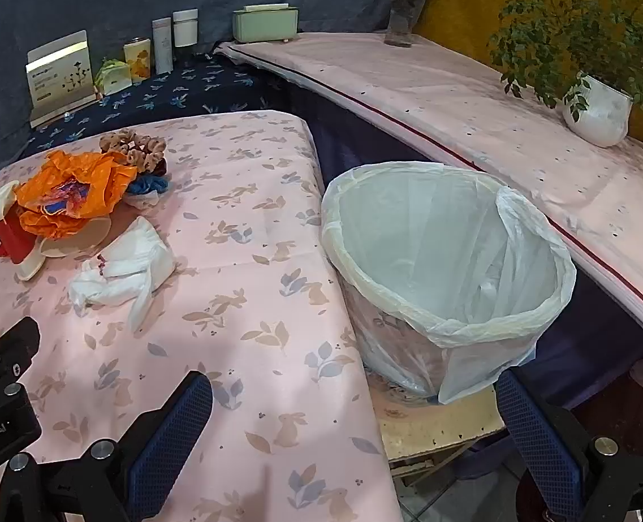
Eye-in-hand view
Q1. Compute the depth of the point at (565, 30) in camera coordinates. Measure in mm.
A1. 482 millimeters.

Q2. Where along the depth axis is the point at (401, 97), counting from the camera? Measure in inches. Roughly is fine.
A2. 20 inches.

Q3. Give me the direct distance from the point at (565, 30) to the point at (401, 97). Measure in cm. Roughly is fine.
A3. 44 centimeters.

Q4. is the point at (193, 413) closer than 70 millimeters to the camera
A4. No.

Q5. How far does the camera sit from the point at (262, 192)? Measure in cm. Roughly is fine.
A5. 38 centimeters.

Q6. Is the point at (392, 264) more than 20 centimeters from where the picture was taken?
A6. Yes.

